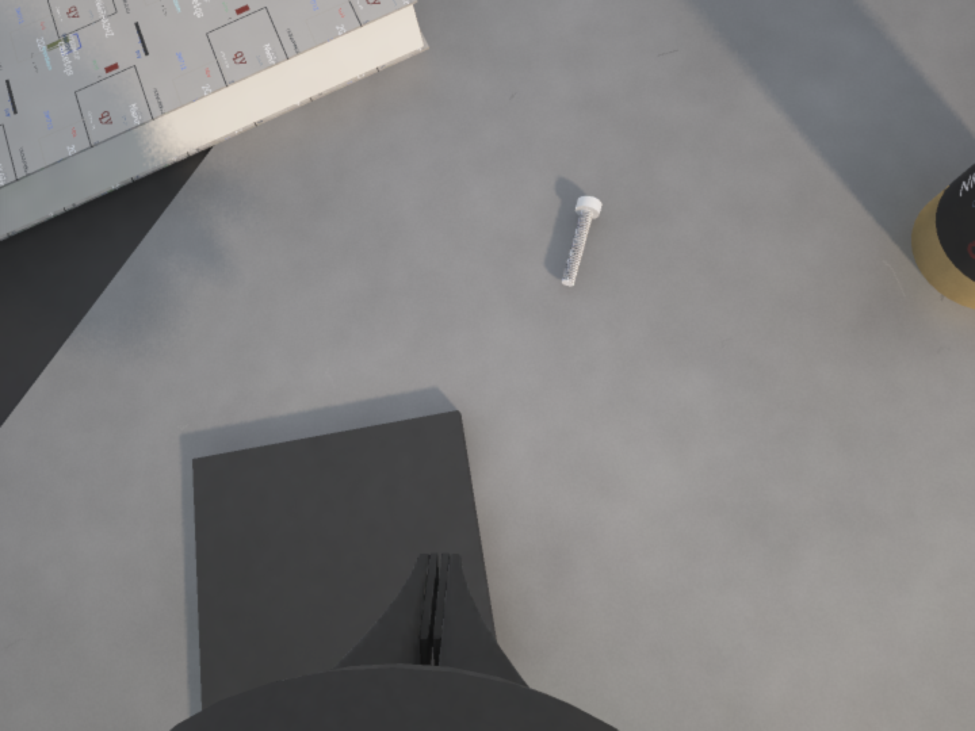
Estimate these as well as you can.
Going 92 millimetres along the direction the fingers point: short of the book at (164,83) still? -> yes
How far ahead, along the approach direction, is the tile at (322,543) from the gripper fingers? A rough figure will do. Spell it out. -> sixty-three millimetres
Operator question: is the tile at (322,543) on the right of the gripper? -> no
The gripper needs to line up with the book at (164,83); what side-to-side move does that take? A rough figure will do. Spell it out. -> one hundred twenty millimetres left
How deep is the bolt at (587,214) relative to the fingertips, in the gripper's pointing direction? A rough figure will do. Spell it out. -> one hundred twenty-nine millimetres
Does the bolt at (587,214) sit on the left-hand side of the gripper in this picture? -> no
